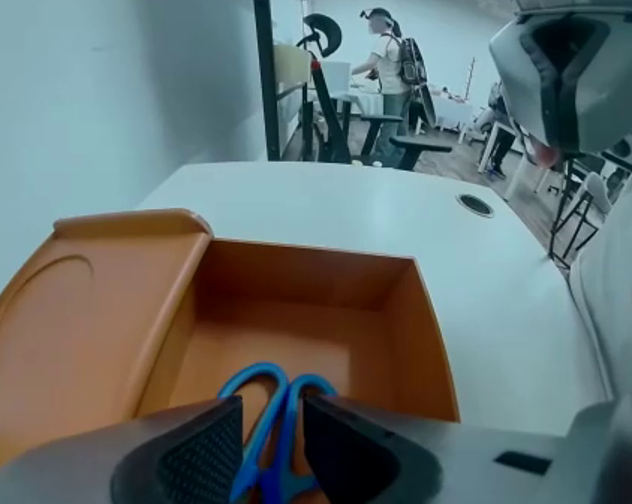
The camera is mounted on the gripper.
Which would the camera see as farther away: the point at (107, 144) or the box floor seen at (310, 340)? The point at (107, 144)
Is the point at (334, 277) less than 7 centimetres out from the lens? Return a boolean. False
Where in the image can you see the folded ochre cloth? Not in frame
